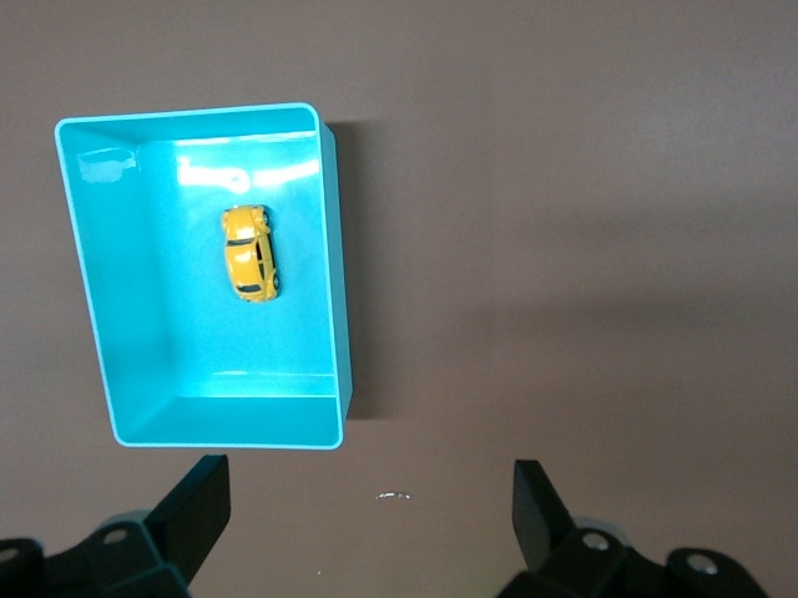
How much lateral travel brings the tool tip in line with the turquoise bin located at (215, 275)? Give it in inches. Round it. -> Just about 8 in to the left.
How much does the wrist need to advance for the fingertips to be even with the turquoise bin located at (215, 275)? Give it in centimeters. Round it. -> Still 39 cm.
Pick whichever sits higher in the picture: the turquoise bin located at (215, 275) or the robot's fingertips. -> The turquoise bin located at (215, 275) is higher in the picture.
